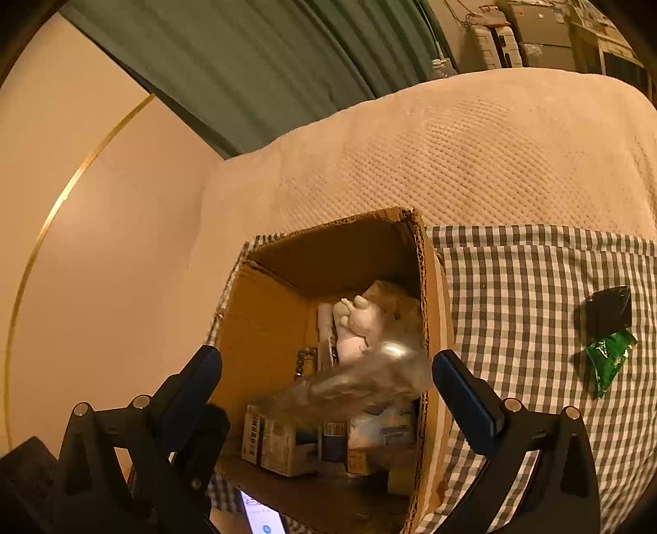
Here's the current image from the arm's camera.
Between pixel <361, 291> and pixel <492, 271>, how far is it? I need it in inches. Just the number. 6.8
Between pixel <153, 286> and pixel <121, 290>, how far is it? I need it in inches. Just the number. 4.4
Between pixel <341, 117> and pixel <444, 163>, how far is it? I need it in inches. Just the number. 12.2
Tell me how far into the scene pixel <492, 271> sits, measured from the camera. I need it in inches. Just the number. 10.4
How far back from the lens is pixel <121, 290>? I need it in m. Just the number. 0.573
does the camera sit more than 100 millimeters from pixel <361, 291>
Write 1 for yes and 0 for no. 1
